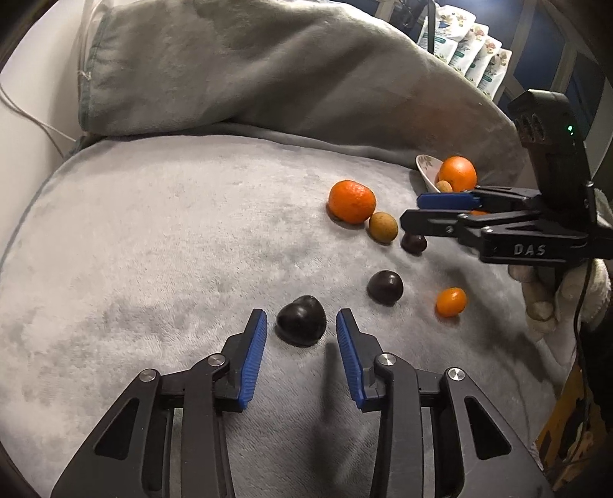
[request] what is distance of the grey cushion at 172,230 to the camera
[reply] ~14.8 cm.
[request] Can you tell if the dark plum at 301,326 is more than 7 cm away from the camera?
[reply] Yes.
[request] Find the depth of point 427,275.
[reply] ~18.5 cm.
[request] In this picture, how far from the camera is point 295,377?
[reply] ~11.3 cm.
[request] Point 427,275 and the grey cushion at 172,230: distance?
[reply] ~20.8 cm.
